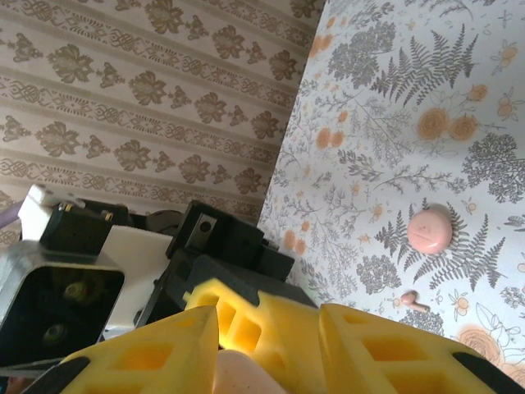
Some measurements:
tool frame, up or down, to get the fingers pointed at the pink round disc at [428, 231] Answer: Down.
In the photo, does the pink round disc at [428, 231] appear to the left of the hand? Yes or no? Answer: No.
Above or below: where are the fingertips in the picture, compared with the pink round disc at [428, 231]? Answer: Below.
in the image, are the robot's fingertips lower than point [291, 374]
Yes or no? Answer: No.
